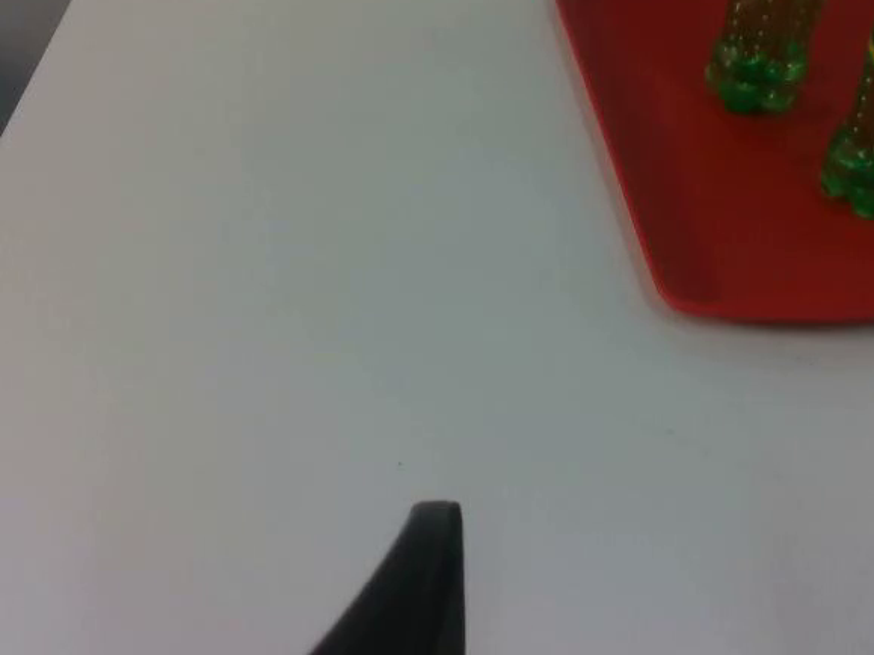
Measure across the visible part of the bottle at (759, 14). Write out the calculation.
Physical size ≈ 5.2 cm
Endpoints: (727, 7), (813, 27)
Size in pixels = √((813 - 727)² + (27 - 7)²) = 88 px
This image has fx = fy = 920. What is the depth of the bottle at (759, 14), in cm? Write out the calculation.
Distance from the camera = focal length × physical size / size in pixels = 920 × 5.2 / 88 = 54.4 cm
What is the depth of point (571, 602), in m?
0.402
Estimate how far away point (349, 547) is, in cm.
41.7
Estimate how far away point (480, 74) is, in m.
0.638
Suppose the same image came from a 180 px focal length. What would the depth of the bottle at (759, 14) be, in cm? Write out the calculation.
Distance from the camera = focal length × physical size / size in pixels = 180 × 5.2 / 88 = 10.6 cm
